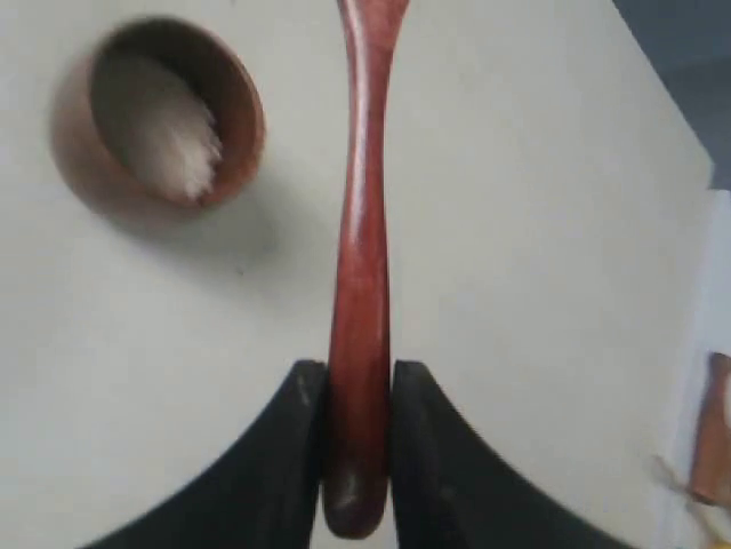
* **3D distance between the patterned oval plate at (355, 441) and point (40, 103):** can't see any patterned oval plate
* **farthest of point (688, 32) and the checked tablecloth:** no checked tablecloth in this image
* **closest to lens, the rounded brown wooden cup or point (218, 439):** the rounded brown wooden cup
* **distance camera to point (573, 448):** 451 millimeters
